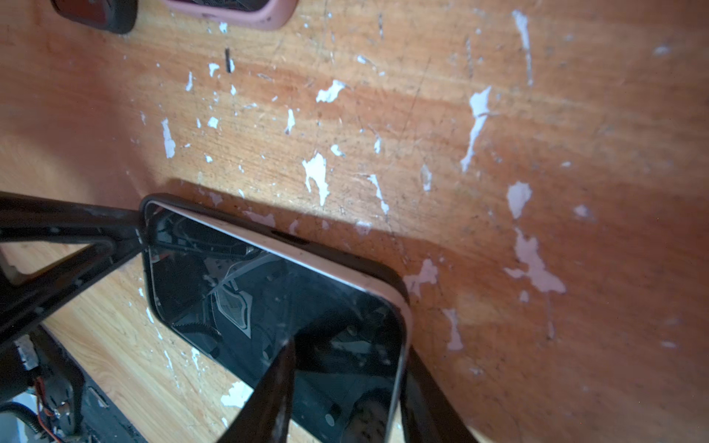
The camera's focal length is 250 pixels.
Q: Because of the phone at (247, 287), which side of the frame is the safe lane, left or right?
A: right
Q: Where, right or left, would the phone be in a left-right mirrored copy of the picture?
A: right
